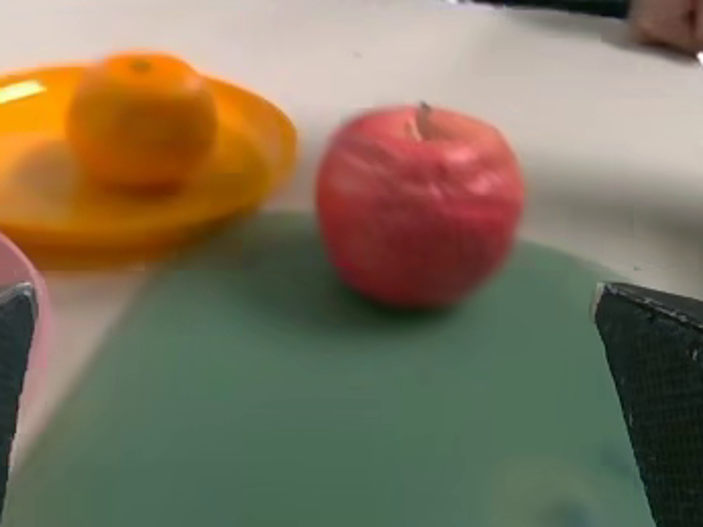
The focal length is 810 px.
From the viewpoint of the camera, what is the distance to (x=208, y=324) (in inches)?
12.01

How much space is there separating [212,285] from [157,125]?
8.4cm

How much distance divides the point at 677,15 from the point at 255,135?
445 millimetres

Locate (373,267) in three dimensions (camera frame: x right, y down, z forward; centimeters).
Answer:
(0.8, 0.1, 30.2)

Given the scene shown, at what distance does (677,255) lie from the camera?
15.13 inches

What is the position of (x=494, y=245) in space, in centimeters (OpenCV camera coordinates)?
(5.1, -0.7, 30.2)

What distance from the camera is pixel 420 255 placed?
0.294 m

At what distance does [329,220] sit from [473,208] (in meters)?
0.055

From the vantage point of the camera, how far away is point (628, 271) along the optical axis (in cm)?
36.5

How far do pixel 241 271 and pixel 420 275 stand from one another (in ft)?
0.258

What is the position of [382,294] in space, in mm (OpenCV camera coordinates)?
(11, 12, 310)

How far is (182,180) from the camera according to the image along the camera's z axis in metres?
0.380

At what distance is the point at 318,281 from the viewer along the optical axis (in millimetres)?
334

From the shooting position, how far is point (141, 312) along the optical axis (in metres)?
0.306

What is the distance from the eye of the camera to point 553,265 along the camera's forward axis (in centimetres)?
35.8

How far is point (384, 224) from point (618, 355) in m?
0.191

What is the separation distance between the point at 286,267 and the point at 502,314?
89mm

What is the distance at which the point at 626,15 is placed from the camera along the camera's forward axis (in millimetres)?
781
